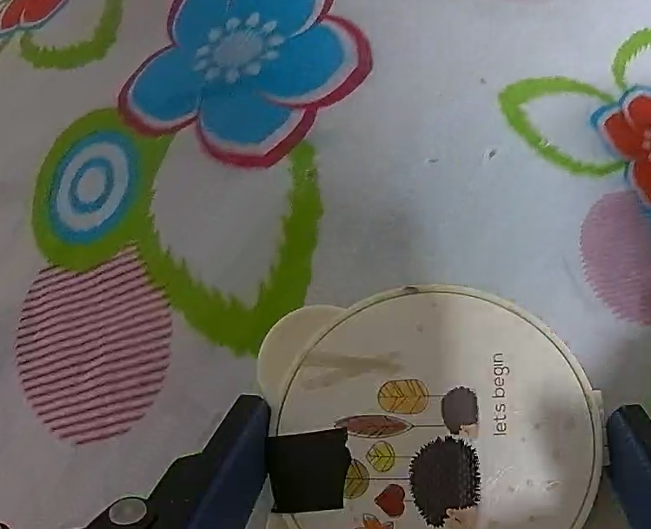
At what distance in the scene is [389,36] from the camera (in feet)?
0.54

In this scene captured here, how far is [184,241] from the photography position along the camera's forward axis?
14.9cm

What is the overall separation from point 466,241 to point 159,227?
0.287 ft

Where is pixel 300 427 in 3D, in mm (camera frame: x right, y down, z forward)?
(-6, 36, 114)

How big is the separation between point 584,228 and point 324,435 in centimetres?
8.5

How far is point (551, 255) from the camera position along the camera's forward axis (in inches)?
5.06

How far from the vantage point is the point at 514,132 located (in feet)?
0.47

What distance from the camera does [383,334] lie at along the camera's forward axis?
0.12 m

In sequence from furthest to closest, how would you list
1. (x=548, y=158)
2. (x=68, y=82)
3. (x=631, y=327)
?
(x=68, y=82) > (x=548, y=158) > (x=631, y=327)

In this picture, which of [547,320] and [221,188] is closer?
[547,320]

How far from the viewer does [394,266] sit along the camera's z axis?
0.14 metres

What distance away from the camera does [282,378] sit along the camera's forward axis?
0.12 metres

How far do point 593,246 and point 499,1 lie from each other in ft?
0.31

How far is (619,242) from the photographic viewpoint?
126 mm

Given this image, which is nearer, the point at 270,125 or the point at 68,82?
the point at 270,125

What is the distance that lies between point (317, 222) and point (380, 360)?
4.5 centimetres

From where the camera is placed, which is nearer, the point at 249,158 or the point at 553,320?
the point at 553,320

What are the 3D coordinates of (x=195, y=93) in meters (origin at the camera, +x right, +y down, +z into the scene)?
(-0.045, -0.056, 0.168)

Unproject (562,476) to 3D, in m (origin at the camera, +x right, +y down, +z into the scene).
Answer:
(0.049, 0.046, 0.098)

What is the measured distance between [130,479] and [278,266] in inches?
2.78

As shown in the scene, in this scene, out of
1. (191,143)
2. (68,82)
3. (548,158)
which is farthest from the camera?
(68,82)

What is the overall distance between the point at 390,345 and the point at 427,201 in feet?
0.14

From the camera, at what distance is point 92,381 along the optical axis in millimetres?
139
